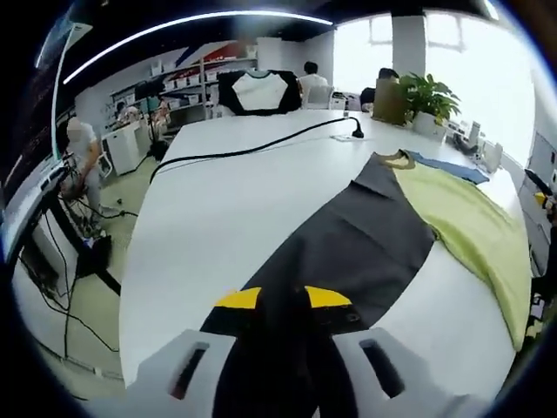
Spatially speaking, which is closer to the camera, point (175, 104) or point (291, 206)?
point (291, 206)

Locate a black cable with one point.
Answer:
(252,151)

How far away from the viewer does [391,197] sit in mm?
231

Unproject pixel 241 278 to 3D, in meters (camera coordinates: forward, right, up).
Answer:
(0.141, -0.036, -0.060)

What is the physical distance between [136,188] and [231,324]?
2.627 meters

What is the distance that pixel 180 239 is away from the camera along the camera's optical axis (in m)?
0.173

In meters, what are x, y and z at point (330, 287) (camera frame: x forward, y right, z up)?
(0.132, 0.036, -0.065)

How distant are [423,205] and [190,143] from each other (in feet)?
1.886

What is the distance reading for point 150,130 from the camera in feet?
8.825

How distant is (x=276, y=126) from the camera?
56.6 cm

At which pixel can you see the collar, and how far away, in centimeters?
[393,159], 34.1 centimeters

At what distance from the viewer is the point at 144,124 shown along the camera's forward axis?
8.352 ft

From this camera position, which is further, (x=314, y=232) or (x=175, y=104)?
(x=175, y=104)

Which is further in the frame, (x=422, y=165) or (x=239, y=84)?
(x=239, y=84)

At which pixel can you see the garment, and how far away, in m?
(395, 231), 0.179 m

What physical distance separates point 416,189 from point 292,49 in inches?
223.13

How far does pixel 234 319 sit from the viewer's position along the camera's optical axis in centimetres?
7.1

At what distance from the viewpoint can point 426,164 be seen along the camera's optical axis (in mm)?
354

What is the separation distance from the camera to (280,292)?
126 millimetres

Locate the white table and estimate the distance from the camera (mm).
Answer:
(226, 226), 191 mm

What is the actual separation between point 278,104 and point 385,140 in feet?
2.208
